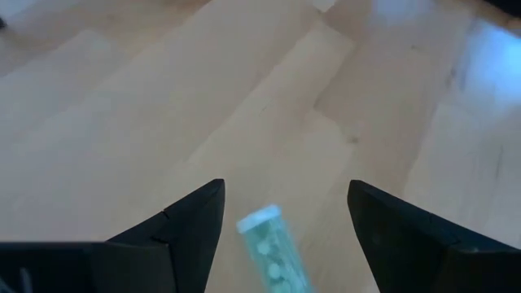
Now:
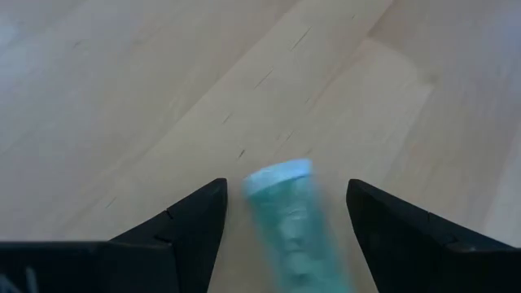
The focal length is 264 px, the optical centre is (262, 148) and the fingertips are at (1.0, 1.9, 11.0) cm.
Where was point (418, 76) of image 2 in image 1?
[346, 137]
